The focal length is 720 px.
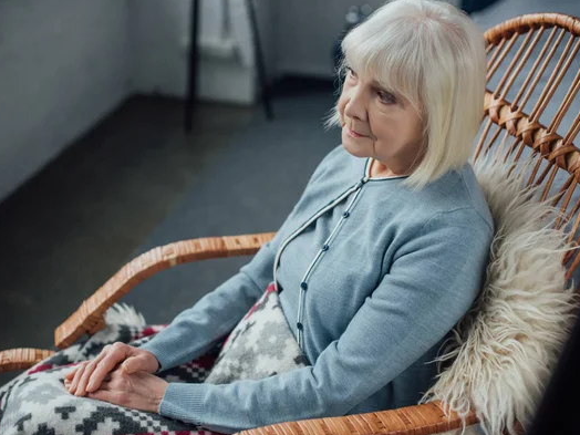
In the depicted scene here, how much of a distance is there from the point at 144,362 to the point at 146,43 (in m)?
2.47

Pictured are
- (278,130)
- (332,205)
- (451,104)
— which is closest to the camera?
(451,104)

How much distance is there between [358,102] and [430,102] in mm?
110

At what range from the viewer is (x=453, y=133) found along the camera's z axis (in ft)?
3.37

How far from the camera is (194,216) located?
257 cm

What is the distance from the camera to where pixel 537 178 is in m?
1.25

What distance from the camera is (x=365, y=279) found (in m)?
1.08

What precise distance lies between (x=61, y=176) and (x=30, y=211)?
0.90 feet

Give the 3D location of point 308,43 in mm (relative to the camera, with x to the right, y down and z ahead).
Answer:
(95, -899, 3699)

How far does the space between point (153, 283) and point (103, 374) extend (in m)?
1.12

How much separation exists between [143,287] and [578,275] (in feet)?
4.64

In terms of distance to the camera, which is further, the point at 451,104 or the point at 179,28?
the point at 179,28

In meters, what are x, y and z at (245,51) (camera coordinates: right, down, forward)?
(-0.20, -0.76, 3.28)

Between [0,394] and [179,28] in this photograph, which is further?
[179,28]

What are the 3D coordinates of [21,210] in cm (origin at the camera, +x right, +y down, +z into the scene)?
(-95, -2, 254)

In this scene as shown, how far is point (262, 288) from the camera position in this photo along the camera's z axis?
135 centimetres

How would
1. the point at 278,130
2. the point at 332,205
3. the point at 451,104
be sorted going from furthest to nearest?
the point at 278,130, the point at 332,205, the point at 451,104

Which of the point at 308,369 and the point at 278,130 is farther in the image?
the point at 278,130

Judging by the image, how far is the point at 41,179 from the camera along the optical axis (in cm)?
273

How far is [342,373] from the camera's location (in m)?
1.04

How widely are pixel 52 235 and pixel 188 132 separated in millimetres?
924

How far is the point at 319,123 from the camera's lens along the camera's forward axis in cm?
330

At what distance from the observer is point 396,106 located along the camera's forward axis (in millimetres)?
1030
